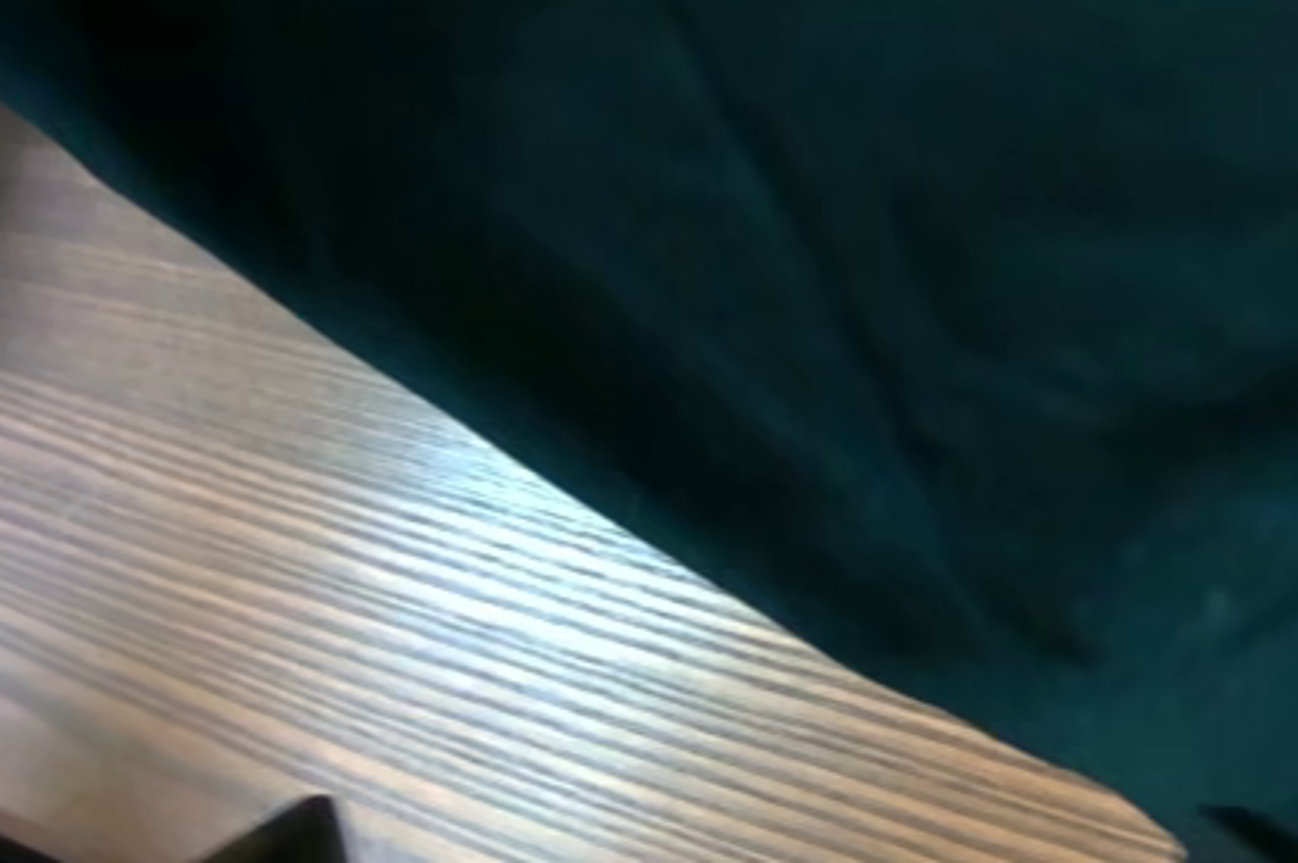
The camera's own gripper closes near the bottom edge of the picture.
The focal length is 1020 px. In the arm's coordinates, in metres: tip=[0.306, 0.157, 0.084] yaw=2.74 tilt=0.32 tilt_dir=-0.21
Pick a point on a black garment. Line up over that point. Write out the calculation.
Black garment: at (1133, 292)
Where the gripper would land: (967, 427)
Error right in the image ≈ 0.023 m
Error up in the image ≈ 0.032 m
Image right, in the arm's axes = (cos(yaw), sin(yaw)) = (cos(2.74), sin(2.74)) = (-0.920, 0.391)
Image up, in the arm's axes = (-sin(yaw), cos(yaw)) = (-0.391, -0.920)
Move = error right × image right + error up × image up = 0.023 × (-0.920, 0.391) + 0.032 × (-0.391, -0.920) = (-0.034, -0.020) m
New position = tip + move = (0.306, 0.157) + (-0.034, -0.020) = (0.272, 0.137) m
Length of the move = √((-0.034)² + (-0.020)²) = 0.039 m
Already lined up (within 0.02 m)? 0.039 ≥ 0.02, so no
